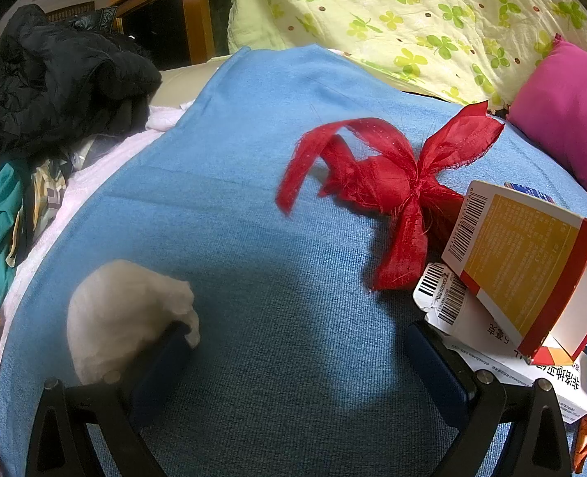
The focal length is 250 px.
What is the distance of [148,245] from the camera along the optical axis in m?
0.151

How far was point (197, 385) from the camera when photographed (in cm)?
9.1

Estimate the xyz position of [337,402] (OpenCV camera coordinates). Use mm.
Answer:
(18, 67, 86)

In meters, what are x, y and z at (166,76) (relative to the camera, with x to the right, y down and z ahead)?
(-0.322, -0.419, 0.486)

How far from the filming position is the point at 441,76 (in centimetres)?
51.7

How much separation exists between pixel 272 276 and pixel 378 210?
8.7cm

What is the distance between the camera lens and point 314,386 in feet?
0.301

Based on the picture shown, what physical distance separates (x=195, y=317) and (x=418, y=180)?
149mm

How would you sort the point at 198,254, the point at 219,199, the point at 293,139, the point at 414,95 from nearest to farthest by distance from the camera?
the point at 198,254
the point at 219,199
the point at 293,139
the point at 414,95

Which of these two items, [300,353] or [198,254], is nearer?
[300,353]

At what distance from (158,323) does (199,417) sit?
4.3cm

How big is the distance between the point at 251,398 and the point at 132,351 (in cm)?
5.1

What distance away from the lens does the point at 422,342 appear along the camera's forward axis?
86 mm

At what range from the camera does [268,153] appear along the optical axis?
231 millimetres

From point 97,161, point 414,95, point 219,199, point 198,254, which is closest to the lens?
point 198,254

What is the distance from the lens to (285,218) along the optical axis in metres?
0.163

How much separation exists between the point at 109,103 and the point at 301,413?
504mm

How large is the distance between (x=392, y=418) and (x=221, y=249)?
12.7 cm

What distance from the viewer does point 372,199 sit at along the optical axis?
0.151 m

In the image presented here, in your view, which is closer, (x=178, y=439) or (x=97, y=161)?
(x=178, y=439)

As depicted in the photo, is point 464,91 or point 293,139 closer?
point 293,139

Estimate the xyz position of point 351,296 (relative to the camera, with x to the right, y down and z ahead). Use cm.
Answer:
(2.9, 2.9, 12.2)

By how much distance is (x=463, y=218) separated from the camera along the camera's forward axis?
0.351ft
